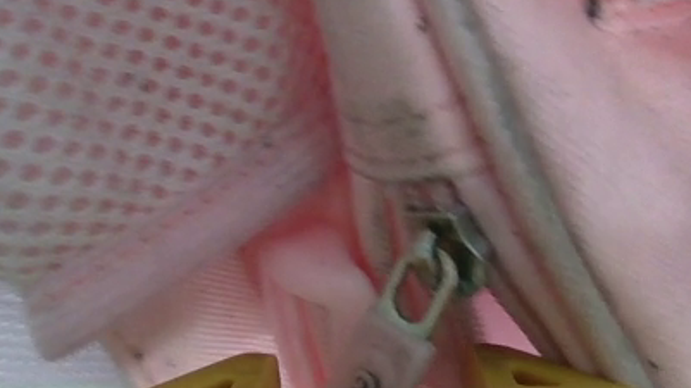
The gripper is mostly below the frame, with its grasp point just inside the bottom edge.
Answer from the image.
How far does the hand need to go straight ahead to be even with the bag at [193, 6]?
1.6 cm
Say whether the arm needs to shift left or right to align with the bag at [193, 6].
left
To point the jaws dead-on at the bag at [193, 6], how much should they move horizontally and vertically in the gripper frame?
2.3 cm to the left; 4.8 cm up
